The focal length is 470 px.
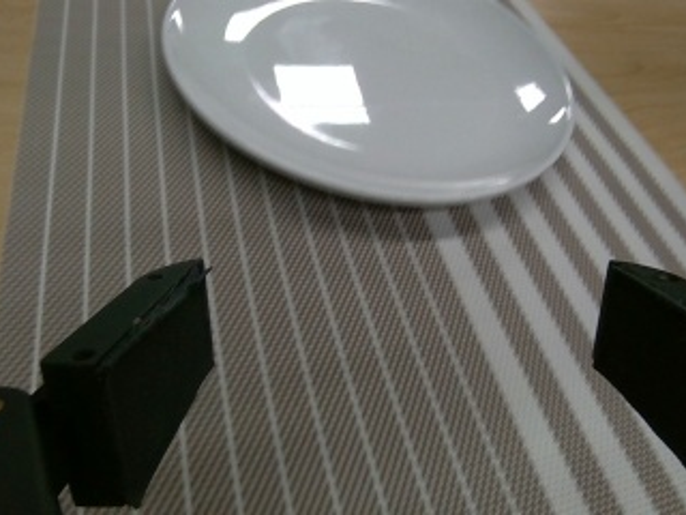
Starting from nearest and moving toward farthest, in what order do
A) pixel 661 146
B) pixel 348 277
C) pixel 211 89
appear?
pixel 348 277 < pixel 211 89 < pixel 661 146

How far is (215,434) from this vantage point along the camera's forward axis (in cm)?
13.7

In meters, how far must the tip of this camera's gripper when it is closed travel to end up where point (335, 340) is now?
0.053

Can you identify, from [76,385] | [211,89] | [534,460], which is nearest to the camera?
[76,385]

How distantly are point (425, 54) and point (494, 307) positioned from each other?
161 millimetres

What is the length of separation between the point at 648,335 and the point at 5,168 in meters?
0.208

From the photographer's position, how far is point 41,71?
206 millimetres

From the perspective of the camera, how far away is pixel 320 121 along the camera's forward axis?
0.213 m

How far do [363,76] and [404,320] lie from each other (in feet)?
0.455

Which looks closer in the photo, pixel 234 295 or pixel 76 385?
pixel 76 385

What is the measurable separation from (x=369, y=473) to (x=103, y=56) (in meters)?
0.212

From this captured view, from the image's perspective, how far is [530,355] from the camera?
16.6 centimetres

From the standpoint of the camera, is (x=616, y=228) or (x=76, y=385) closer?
(x=76, y=385)

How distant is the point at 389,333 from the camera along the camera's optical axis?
0.163 m

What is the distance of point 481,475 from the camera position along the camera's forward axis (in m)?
0.141

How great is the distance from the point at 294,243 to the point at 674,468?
15.2 centimetres

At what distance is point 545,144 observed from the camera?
215 mm

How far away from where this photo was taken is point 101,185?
0.588 ft

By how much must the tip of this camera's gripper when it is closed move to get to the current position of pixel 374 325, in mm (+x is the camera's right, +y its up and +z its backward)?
(-3, -16, -51)

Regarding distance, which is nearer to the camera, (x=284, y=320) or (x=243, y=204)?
(x=284, y=320)

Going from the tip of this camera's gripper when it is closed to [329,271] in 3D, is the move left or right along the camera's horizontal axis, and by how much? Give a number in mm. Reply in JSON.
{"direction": "left", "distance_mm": 19}

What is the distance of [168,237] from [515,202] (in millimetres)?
147

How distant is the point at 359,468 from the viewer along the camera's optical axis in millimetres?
137

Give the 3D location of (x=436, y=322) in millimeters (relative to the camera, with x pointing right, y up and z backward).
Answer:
(34, -24, -168)

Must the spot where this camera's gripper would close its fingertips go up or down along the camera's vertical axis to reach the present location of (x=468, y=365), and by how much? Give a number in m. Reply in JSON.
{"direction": "down", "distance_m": 0.030}

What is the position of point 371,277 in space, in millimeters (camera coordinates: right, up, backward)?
(11, -8, -175)

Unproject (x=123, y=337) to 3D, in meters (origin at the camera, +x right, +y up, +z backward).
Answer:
(-0.031, -0.011, -0.066)
